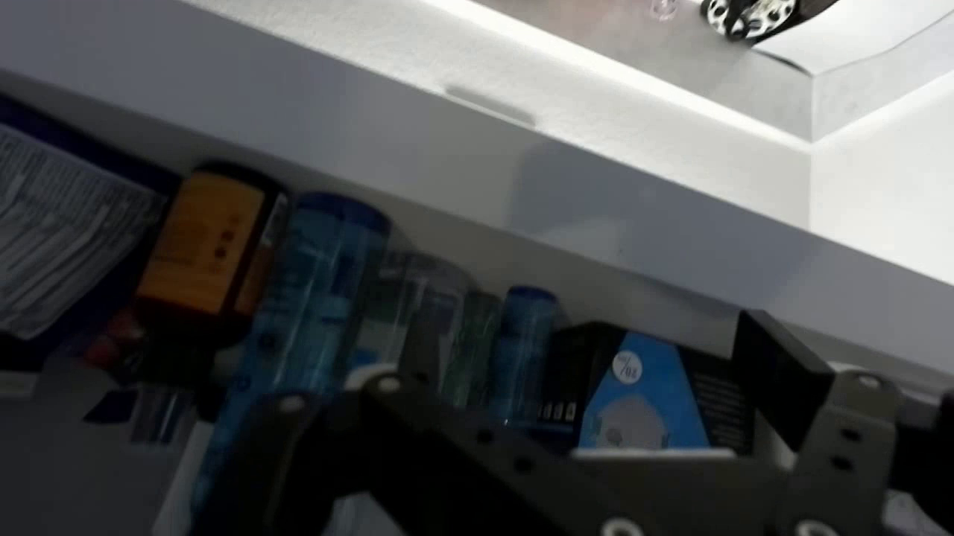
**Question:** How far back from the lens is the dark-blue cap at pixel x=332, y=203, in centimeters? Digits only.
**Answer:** 25.2

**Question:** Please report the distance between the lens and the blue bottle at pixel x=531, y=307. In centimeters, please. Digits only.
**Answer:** 32.6

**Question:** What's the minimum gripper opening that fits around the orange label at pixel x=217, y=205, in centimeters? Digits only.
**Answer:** 3.5

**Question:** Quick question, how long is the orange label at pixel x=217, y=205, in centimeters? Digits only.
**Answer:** 5.8

